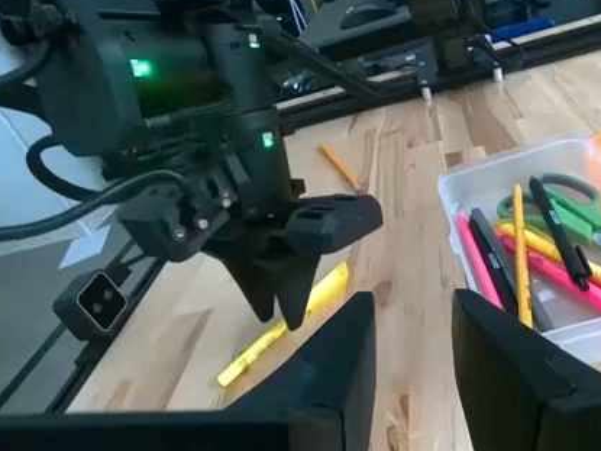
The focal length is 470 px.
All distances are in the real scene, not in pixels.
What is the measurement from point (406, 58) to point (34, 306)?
2.70 meters

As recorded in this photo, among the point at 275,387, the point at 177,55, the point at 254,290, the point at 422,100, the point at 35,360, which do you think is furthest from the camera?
the point at 35,360

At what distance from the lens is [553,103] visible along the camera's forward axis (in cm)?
52.8

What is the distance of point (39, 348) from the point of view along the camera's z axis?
243.7 cm

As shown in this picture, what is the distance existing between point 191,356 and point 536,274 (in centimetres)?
27.0

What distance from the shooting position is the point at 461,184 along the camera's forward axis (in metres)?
0.41

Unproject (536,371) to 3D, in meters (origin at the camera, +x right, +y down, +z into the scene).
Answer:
(0.033, 0.021, 0.062)

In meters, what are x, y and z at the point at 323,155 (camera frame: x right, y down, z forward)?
(0.034, -0.094, 0.641)

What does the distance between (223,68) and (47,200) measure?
3.50 meters

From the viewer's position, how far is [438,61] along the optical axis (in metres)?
0.69

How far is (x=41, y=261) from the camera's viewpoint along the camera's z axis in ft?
11.20

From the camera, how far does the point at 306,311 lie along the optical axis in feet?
1.23

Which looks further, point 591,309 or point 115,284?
point 115,284

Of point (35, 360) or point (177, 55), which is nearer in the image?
point (177, 55)

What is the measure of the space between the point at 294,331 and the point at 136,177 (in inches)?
6.30

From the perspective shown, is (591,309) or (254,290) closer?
(591,309)

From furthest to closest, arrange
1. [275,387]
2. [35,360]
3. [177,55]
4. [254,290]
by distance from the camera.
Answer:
[35,360] > [254,290] > [177,55] > [275,387]

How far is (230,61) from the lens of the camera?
283 millimetres

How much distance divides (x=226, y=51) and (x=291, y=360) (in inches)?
9.66

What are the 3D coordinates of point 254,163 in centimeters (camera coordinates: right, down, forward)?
(-2.7, -3.9, 29.8)

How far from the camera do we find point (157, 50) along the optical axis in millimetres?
247

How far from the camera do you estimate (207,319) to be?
0.42 m

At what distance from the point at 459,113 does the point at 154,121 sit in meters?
0.46
